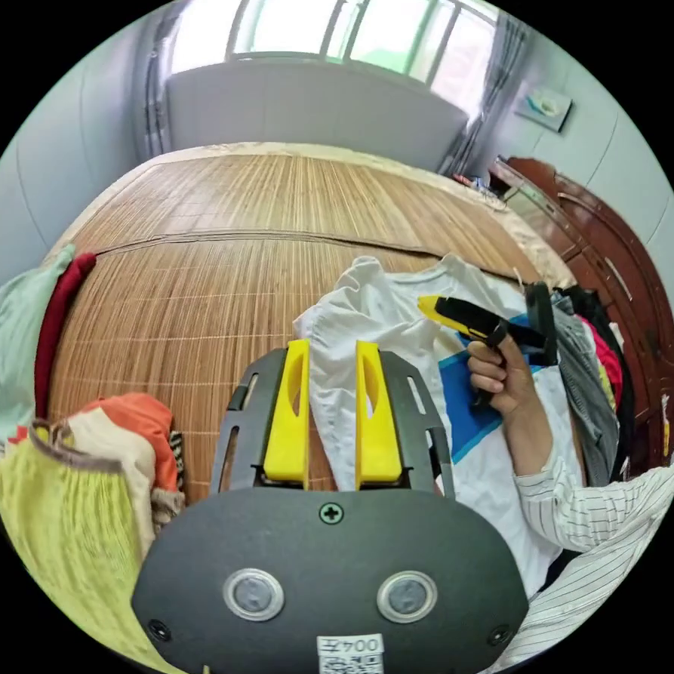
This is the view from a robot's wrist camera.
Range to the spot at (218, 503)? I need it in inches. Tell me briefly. Approximately 1.6 in.
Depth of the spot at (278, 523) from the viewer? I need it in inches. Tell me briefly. That's 1.6 in.
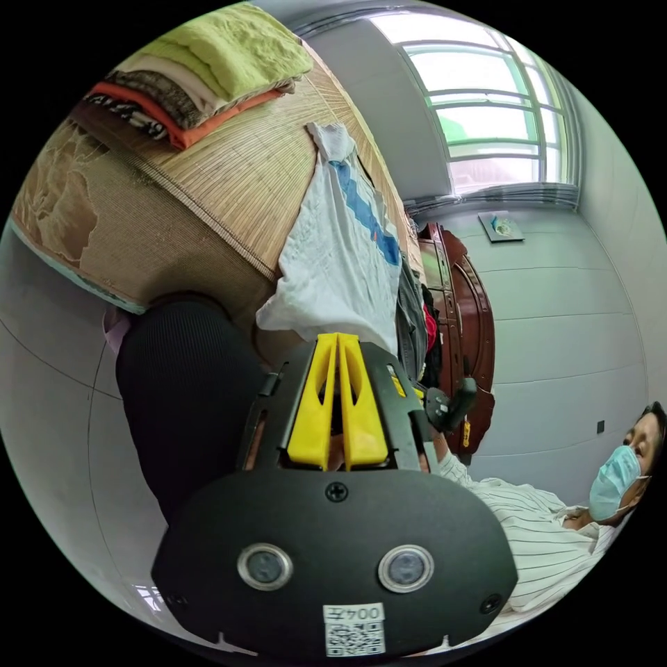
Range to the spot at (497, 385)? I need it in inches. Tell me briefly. Approximately 69.7 in.
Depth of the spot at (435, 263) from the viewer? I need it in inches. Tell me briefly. That's 92.8 in.
